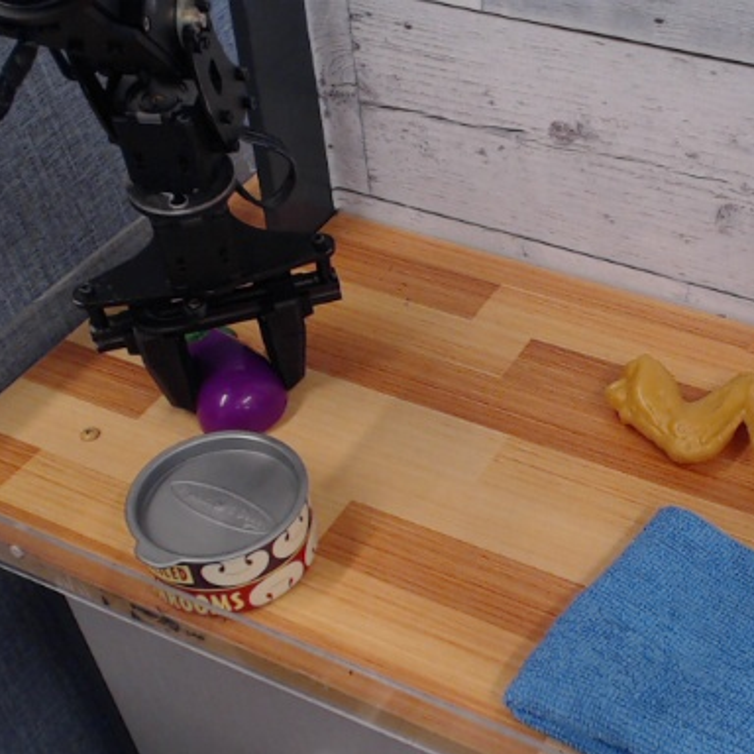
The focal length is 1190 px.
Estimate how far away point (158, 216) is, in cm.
42.8
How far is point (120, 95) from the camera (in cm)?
41.2
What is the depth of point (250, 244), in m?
0.48
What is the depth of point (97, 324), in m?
0.47
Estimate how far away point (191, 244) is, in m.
0.45
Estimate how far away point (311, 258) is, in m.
0.48
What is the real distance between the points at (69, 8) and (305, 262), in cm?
17.7
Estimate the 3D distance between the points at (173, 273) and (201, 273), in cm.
1.0
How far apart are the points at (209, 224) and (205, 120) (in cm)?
4.1
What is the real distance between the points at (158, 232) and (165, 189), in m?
0.02
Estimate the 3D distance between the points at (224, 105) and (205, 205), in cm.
3.6
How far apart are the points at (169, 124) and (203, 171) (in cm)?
2.2
